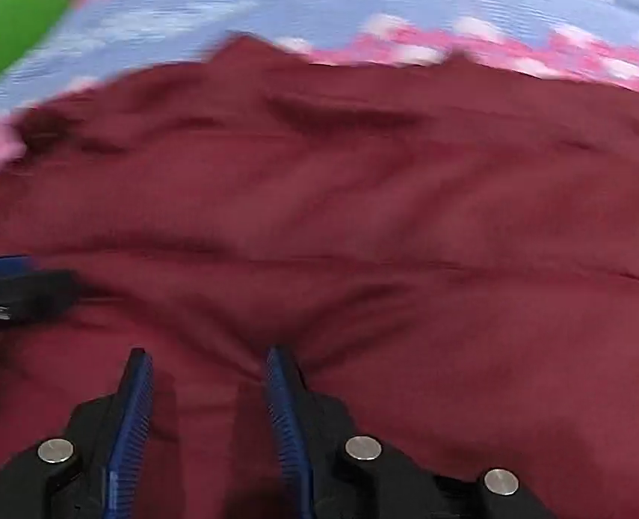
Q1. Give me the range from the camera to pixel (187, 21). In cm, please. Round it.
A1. 59 centimetres

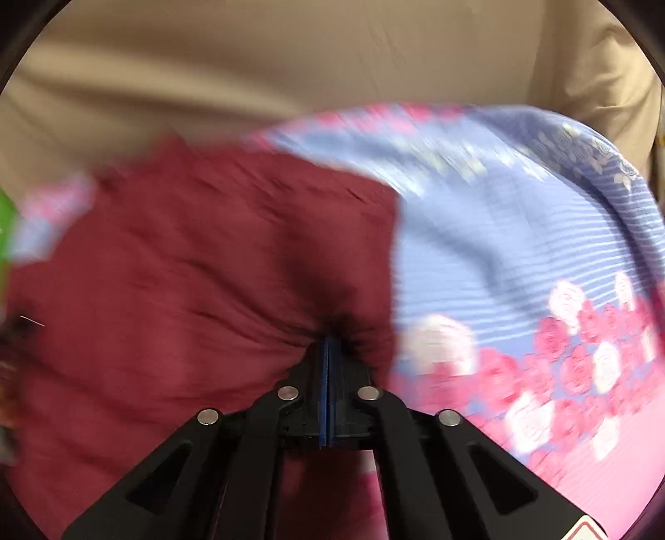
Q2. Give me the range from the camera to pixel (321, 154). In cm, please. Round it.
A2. 26 centimetres

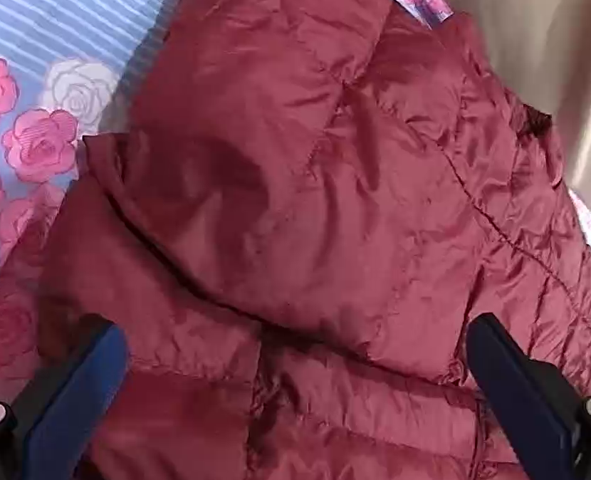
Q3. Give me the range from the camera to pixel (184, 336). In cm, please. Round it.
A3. 14 centimetres

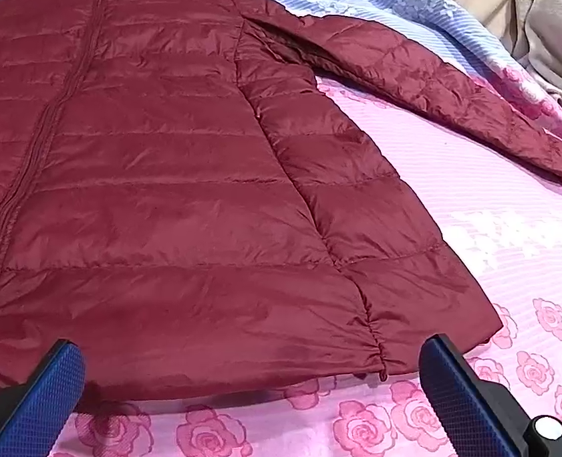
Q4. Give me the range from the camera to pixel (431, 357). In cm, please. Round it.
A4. 10 centimetres

